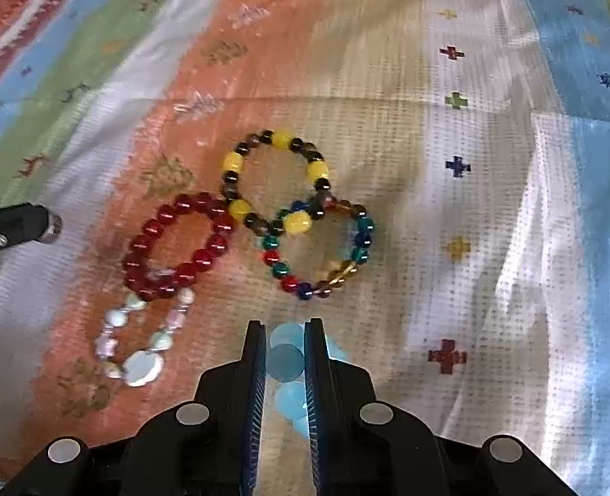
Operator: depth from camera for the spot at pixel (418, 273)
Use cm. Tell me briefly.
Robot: Its depth is about 21.4 centimeters.
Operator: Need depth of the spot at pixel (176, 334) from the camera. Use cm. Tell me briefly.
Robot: Around 21.7 centimeters.
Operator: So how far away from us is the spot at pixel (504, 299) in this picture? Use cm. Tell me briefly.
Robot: Estimated at 19.9 centimeters.
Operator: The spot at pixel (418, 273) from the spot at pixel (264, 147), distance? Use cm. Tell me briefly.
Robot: About 13.1 centimeters.
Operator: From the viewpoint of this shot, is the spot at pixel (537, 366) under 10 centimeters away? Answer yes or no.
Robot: No.
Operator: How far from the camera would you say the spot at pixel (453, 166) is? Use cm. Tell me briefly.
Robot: The spot at pixel (453, 166) sits about 24.1 centimeters away.
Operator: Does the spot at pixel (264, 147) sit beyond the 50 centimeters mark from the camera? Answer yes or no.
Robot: No.
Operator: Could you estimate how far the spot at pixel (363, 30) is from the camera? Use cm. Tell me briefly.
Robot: Roughly 31.4 centimeters.
